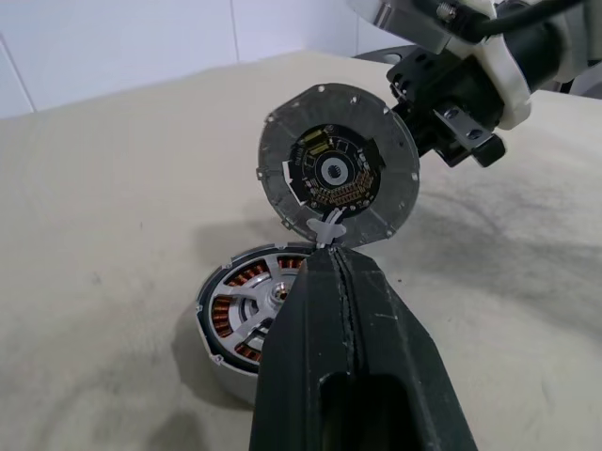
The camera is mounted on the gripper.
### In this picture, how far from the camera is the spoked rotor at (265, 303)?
7.2 inches.

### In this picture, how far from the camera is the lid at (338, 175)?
7.2 inches.

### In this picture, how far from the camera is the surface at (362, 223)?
7.7 inches.

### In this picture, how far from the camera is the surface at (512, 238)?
10.0 inches.

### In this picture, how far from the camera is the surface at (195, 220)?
11.2 inches.

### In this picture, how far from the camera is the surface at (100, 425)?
6.2 inches.

